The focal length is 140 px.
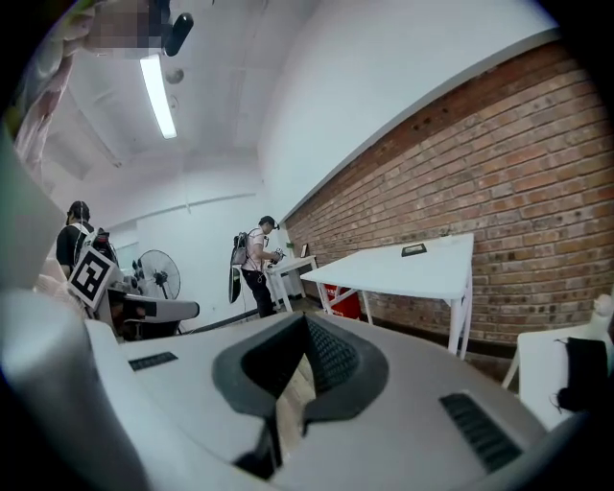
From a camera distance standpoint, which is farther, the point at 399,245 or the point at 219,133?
the point at 219,133

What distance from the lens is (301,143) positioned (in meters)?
1.281

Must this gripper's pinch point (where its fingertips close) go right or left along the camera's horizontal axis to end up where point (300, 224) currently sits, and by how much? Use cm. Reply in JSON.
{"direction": "left", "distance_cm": 11.4}

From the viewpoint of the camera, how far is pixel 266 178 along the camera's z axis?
2.443 meters

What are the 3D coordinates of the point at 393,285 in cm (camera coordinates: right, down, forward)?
(23.3, 11.7, 35.6)

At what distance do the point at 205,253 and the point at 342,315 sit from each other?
2.227m

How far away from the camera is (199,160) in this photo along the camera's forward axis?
84.23 inches

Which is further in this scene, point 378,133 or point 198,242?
point 198,242

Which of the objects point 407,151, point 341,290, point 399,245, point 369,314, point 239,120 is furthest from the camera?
point 239,120

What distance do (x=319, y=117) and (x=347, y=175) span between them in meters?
0.543

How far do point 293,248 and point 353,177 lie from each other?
5.668 ft

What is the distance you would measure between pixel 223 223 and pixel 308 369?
7.840 feet

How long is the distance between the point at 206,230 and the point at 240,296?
1249 millimetres

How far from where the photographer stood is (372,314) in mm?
1220

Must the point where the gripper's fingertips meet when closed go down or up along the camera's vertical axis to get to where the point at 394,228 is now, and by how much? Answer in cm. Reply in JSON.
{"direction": "up", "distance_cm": 14.8}

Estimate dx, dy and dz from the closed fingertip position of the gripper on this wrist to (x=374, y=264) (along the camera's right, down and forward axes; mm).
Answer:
(313, 47, 530)

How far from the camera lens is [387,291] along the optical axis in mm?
358

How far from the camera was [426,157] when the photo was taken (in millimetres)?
585

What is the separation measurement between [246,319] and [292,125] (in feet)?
9.258

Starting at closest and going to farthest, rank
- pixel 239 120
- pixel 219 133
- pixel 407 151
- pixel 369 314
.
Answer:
pixel 407 151, pixel 369 314, pixel 239 120, pixel 219 133

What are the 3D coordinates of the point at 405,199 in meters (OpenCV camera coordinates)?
(0.588, -0.263, 0.770)

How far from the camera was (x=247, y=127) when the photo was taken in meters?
1.964

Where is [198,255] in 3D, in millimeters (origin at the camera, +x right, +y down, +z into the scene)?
(-1808, 207, 2012)

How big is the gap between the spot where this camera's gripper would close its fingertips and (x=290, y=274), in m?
2.505

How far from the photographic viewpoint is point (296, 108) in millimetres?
1168

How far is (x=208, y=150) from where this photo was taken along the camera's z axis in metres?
2.172

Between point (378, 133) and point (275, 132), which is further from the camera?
point (275, 132)
